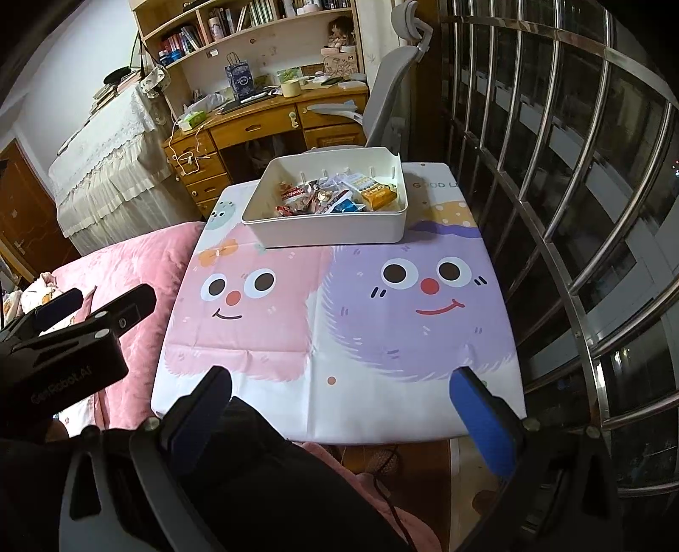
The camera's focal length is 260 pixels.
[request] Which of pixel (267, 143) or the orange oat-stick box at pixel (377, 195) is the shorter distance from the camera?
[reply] the orange oat-stick box at pixel (377, 195)
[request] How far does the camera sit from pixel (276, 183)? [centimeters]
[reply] 60.4 cm
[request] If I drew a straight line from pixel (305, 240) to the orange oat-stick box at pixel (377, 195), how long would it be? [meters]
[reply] 0.165 m
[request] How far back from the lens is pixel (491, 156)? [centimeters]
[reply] 52.3 cm
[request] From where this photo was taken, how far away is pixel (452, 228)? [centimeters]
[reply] 48.8 cm
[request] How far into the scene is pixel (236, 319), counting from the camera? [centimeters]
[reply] 45.0 cm
